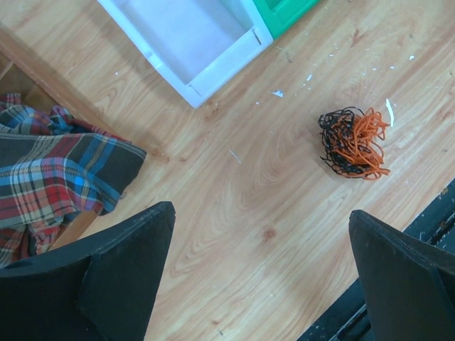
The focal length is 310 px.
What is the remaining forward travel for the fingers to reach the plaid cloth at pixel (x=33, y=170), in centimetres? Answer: Around 8 centimetres
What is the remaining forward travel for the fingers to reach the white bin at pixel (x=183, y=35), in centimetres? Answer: Around 29 centimetres
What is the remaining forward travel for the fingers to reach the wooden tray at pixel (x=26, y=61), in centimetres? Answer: Around 24 centimetres
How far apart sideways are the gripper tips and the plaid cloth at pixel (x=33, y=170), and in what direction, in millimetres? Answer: Left by 194 millimetres
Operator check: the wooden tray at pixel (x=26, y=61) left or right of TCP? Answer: Left
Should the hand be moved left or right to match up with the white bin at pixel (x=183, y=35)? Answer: Left
